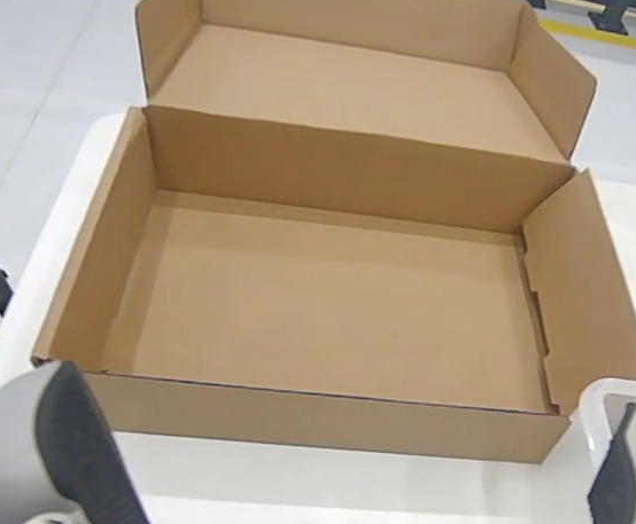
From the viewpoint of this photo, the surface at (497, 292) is 414 millimeters away.
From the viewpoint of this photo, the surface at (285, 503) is 284 millimeters away.
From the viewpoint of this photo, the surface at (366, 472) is 301 millimeters away.
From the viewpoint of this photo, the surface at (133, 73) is 1494 millimeters away.
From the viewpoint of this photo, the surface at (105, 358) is 336 millimeters away.
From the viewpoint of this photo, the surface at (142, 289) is 375 millimeters away.
